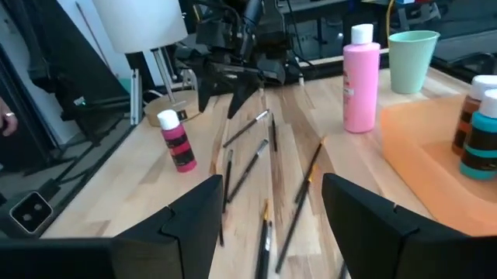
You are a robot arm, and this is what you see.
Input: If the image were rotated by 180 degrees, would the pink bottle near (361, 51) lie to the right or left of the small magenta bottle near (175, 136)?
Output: left
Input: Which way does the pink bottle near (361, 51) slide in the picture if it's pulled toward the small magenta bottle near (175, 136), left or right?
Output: left
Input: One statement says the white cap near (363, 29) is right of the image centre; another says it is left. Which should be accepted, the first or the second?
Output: the first
